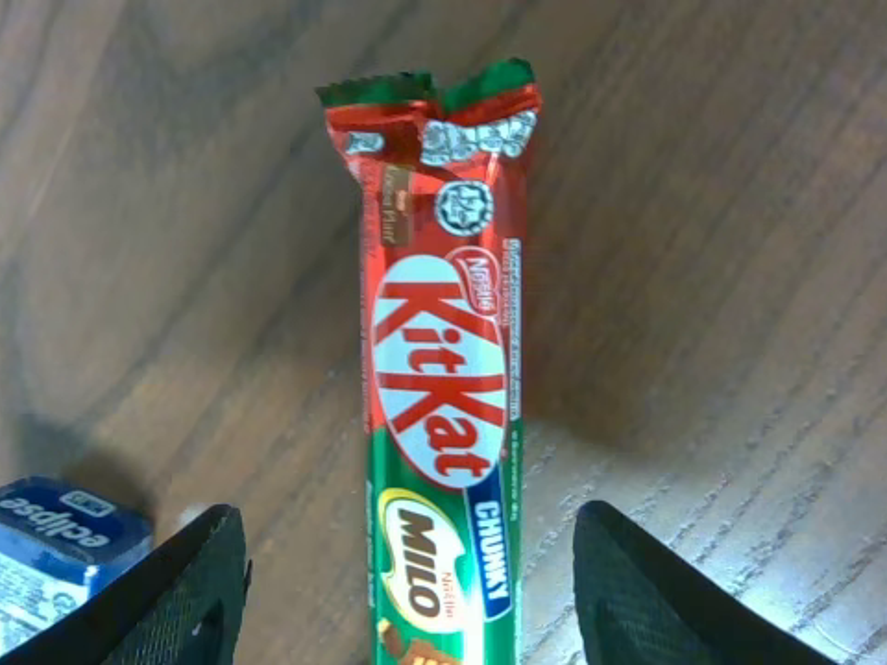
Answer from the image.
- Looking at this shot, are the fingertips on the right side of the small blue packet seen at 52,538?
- Yes.
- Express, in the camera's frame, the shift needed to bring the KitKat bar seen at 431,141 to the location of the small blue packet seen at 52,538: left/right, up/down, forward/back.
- Left: 8.3 centimetres; down: 7.9 centimetres; forward: 3.2 centimetres.
